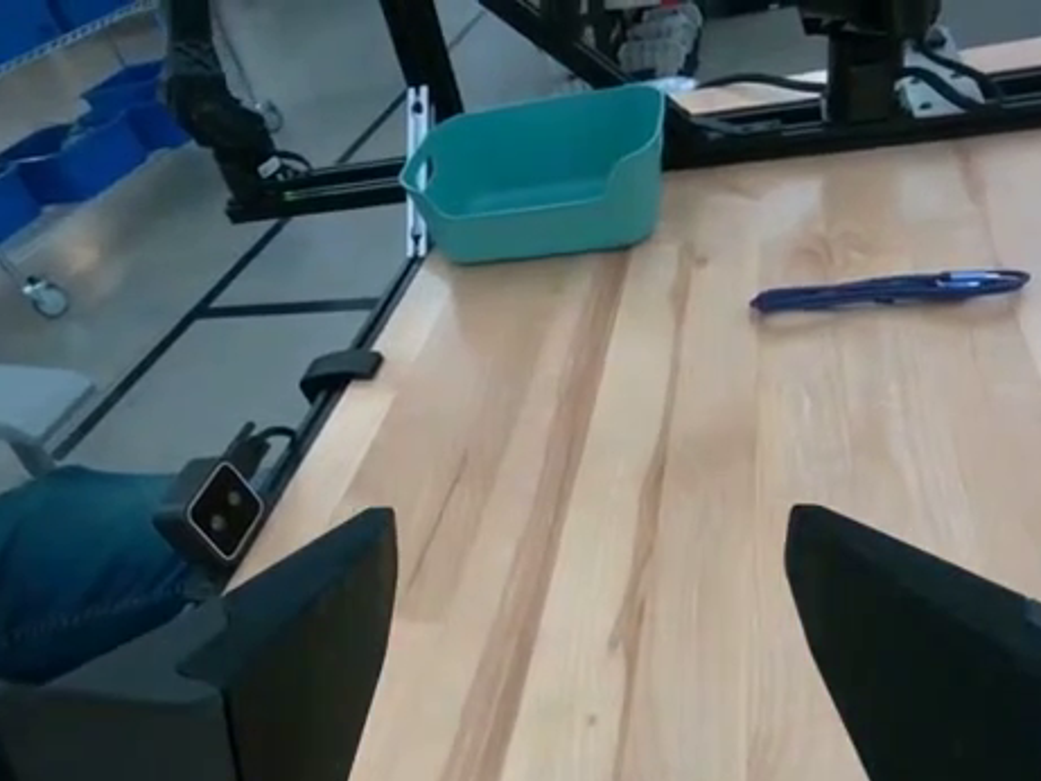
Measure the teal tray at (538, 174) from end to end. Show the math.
Actual span ~ 18.8 cm
Edge pixels: (406, 194), (660, 162)
Span in the image = sqrt((660 - 406)**2 + (194 - 162)**2) = 256 px
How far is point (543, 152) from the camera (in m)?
0.623
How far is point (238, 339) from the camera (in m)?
2.209
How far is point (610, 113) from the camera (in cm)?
58.6
